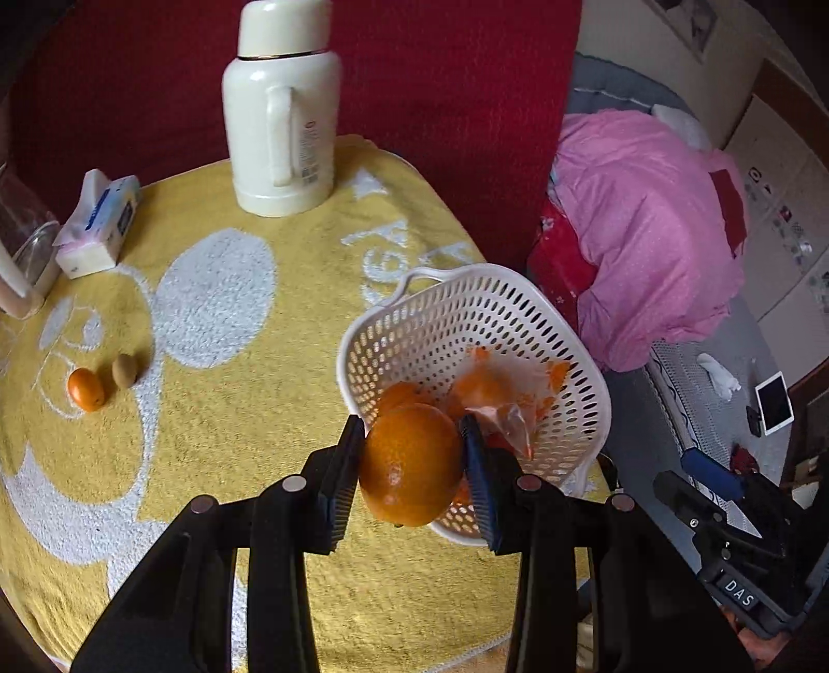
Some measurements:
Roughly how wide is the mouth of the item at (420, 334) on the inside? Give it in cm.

17.3

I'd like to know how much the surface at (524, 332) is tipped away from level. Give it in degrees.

75

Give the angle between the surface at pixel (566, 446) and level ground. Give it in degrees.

73

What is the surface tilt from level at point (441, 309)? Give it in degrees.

72

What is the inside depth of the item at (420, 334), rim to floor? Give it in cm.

7.0

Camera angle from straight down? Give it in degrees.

31

